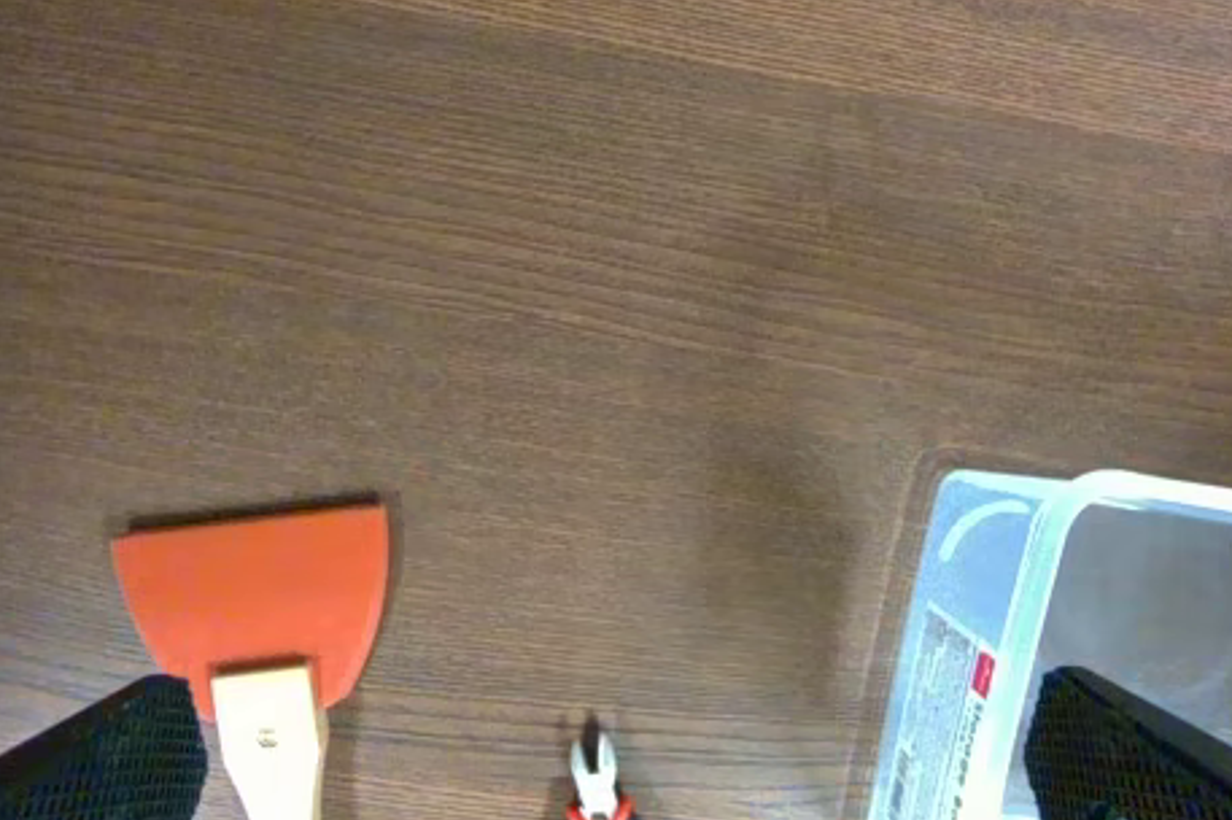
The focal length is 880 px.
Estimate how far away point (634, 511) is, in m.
0.329
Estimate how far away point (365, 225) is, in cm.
31.9
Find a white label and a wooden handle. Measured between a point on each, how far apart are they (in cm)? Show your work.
White label: at (952, 662), depth ≈ 28.3 cm
Wooden handle: at (270, 716), depth ≈ 30.9 cm
Difference across the image ≈ 23.4 cm
Depth difference = 30.9 - 28.3 = 2.6 cm
Distance = √(difference across the image² + depth difference²) = √(23.4² + 2.6²) = 23.5 cm
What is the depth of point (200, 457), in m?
0.320
